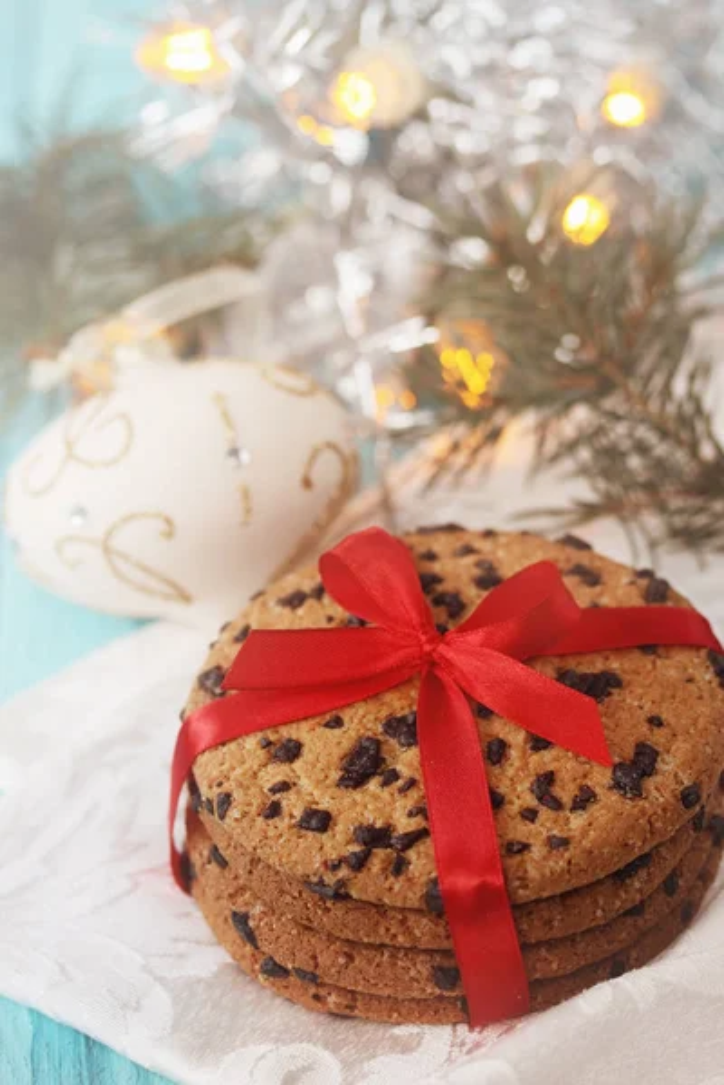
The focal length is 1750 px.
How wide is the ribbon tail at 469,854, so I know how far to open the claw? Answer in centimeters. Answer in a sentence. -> The breadth of the ribbon tail at 469,854 is about 0.9 centimetres.
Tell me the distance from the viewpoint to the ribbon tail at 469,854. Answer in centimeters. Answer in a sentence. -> The distance from the camera to the ribbon tail at 469,854 is 24.2 centimetres.
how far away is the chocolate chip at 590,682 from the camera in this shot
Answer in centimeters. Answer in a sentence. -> The picture puts the chocolate chip at 590,682 at a depth of 26.7 centimetres.
